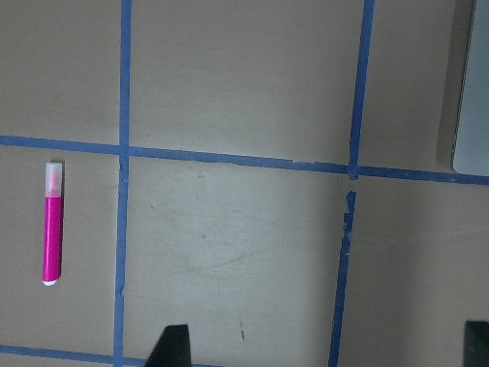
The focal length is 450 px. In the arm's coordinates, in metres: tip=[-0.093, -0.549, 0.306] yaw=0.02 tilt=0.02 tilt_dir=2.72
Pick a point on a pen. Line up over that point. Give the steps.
Pen: at (52, 205)
Where the gripper would land: (307, 193)
Gap right in the image: about -0.270 m
Gap up in the image: about -0.007 m
Image right, in the arm's axes = (cos(yaw), sin(yaw)) = (cos(0.02), sin(0.02)) = (1.000, 0.020)
Image up, in the arm's axes = (-sin(yaw), cos(yaw)) = (-0.020, 1.000)
Move = gap right * image right + gap up * image up = -0.270 * (1.000, 0.020) + (-0.007) * (-0.020, 1.000) = (-0.270, -0.012) m
Goal = tip + move = (-0.093, -0.549) + (-0.270, -0.012) = (-0.363, -0.561) m
Distance to move = sqrt((-0.270)^2 + (-0.012)^2) = 0.270 m
Already lined up (within 0.02 m)? 0.270 >= 0.02, so no
